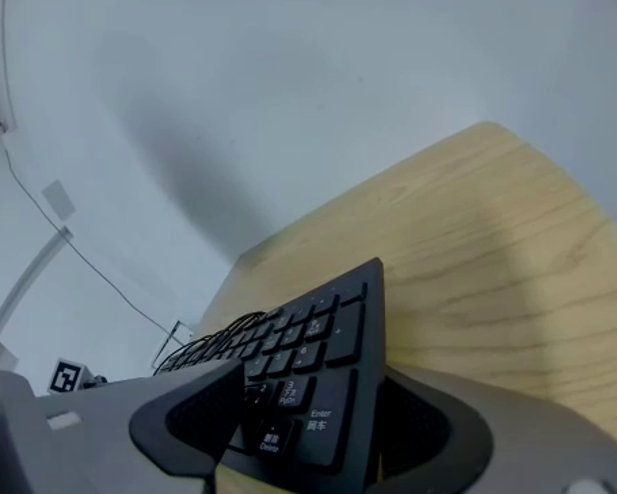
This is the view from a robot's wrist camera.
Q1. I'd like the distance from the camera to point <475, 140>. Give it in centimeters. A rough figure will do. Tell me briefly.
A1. Roughly 17 centimeters.

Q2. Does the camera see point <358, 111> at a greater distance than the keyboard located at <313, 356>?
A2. yes

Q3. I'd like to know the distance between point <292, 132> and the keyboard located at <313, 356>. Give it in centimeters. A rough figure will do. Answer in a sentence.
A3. I'd say 26 centimeters.

